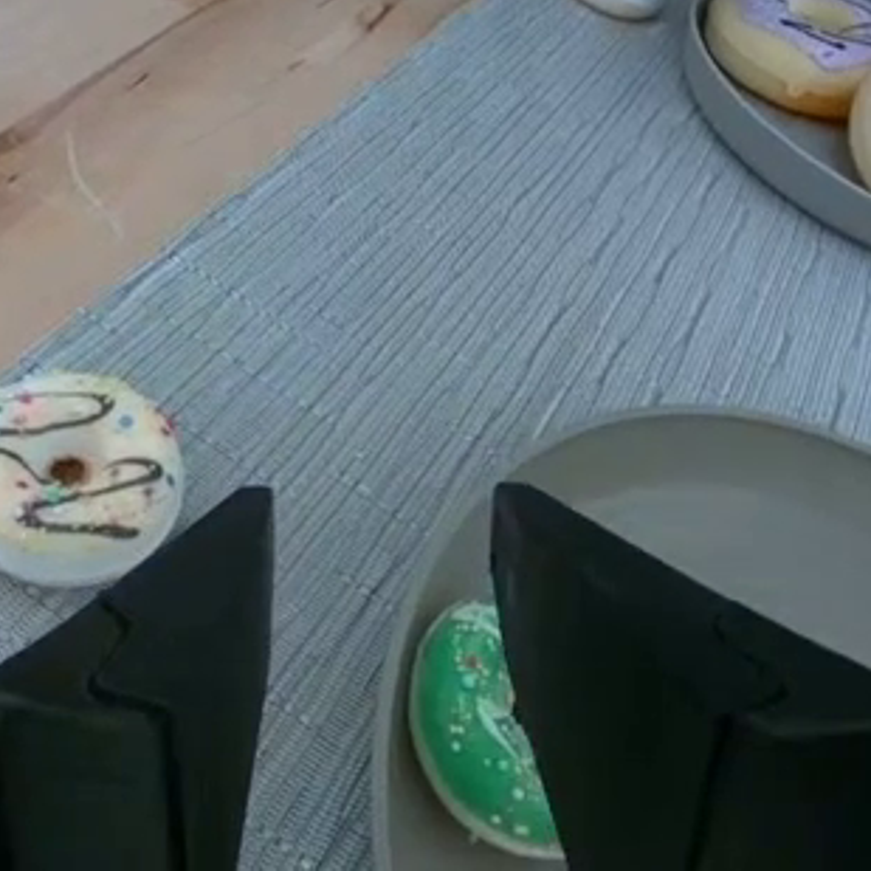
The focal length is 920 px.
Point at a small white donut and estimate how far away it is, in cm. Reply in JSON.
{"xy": [66, 460], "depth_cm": 19.3}
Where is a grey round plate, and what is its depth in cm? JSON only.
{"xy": [782, 514], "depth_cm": 23.2}
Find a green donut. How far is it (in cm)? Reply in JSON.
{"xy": [474, 754], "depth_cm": 16.1}
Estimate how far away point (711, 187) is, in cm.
33.8
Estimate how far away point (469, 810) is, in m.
0.16
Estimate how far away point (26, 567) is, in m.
0.18
